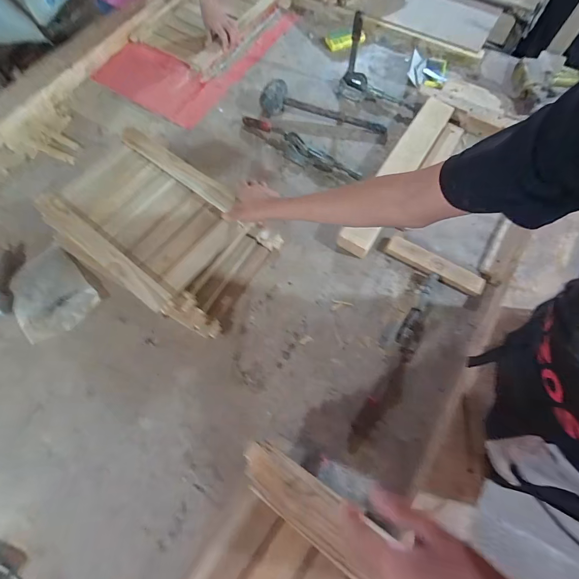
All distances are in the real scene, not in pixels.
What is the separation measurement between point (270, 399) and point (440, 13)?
1.344m

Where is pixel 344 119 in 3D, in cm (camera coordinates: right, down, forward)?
(16.4, -50.7, 94.8)

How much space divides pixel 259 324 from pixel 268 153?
508mm

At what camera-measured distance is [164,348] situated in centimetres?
71.4

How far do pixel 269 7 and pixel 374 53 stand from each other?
0.450 meters

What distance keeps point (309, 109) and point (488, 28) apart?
71.9 centimetres

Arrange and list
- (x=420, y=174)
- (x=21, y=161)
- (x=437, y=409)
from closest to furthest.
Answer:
(x=420, y=174), (x=437, y=409), (x=21, y=161)

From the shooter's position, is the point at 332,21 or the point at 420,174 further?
the point at 332,21

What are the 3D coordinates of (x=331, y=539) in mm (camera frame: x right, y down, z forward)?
(50, 296, 377)

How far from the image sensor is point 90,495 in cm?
61.1

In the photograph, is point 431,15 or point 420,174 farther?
point 431,15

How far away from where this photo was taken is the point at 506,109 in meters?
0.917

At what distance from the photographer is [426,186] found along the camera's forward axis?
40.2 centimetres

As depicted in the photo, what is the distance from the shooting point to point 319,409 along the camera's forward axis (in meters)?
0.670

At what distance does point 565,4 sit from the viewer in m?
1.137

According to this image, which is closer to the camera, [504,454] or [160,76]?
[504,454]

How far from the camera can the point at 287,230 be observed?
79.5 cm

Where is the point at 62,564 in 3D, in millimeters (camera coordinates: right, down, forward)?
(-410, 495, 575)

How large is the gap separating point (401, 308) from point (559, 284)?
0.353 m

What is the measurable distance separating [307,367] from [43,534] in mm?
584

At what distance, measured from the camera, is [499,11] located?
1.085 metres

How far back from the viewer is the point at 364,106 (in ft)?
3.201

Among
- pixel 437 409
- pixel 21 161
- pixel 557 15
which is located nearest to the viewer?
pixel 437 409
